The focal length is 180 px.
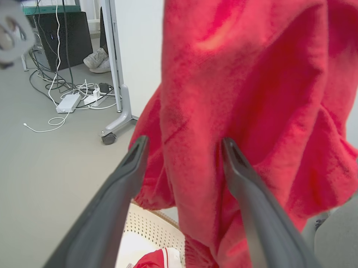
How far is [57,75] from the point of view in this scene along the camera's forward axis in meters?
1.56

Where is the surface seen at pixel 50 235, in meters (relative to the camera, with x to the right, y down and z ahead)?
(-0.391, 0.311, 0.551)

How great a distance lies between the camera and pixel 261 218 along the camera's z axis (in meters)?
0.06

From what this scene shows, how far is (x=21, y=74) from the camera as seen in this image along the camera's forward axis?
1.58 metres

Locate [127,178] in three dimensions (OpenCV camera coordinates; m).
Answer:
(-0.022, 0.019, 0.077)

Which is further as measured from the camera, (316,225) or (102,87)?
(102,87)

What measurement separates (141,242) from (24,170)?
1.955 feet

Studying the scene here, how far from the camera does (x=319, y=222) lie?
1.914 ft

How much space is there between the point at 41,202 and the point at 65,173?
5.39 inches

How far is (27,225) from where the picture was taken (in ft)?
1.88

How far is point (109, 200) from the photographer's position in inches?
2.68

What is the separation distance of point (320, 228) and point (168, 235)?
0.40 metres

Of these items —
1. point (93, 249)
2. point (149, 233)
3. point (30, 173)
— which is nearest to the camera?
point (93, 249)

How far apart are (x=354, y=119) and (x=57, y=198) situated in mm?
1006

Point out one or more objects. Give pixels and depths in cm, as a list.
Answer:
- power strip (68, 104): 115.9 cm

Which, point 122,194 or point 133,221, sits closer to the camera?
point 122,194

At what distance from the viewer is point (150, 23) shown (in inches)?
26.18

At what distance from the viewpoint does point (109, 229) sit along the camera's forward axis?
61 millimetres
